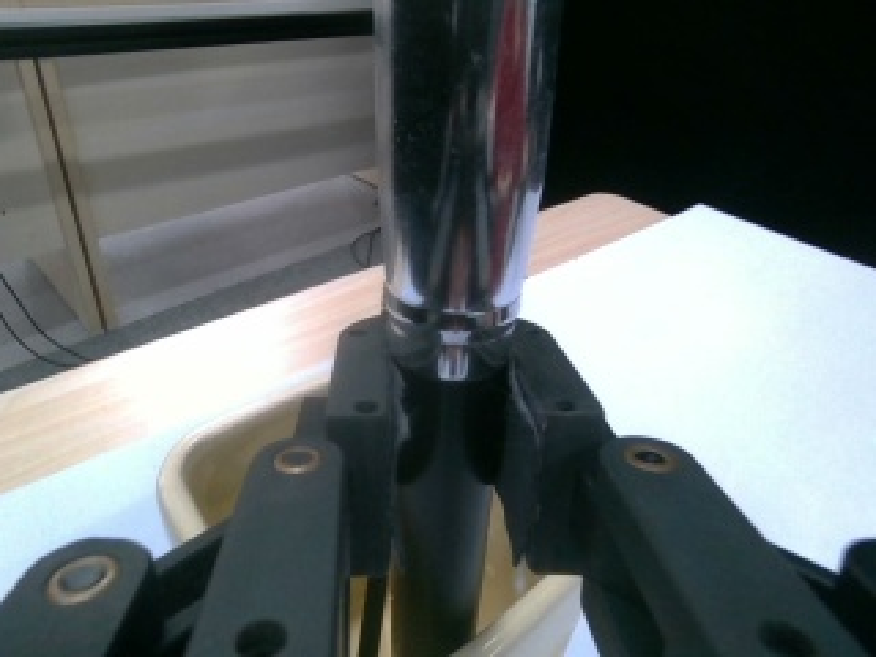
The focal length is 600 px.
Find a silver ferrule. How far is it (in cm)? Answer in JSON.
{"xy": [466, 50], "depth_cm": 6.4}
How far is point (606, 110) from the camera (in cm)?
118.6
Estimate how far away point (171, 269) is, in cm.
158.9
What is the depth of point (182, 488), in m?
0.13
